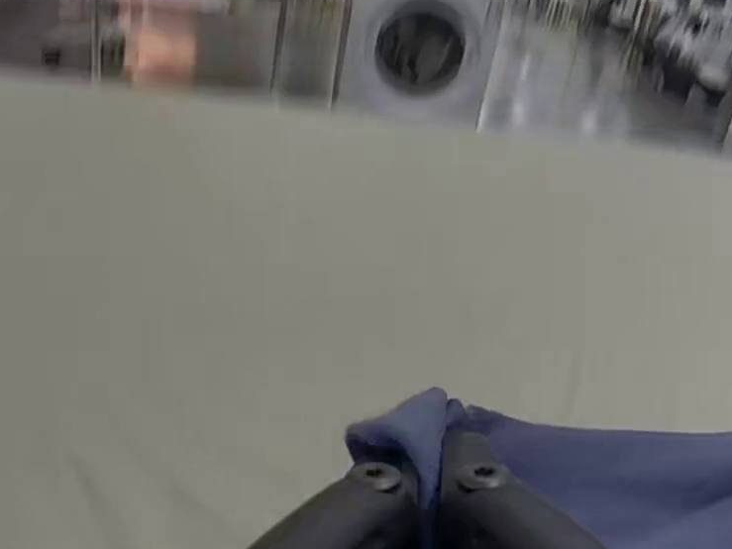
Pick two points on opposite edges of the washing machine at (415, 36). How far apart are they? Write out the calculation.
Actual size: about 60.2 cm
Endpoints: (347, 23), (495, 52)
Size in the image = sqrt((495 - 347)^2 + (52 - 23)^2) = 151 px
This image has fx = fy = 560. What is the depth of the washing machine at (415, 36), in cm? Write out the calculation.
Distance = focal length * actual size / size in the image = 560 * 60.2 / 151 = 223.3 cm
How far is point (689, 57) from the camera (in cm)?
484.7
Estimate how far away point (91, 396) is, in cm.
37.0
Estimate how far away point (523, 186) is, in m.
0.89
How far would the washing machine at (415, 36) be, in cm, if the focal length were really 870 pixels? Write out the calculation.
Distance = focal length * actual size / size in the image = 870 * 60.2 / 151 = 346.8 cm
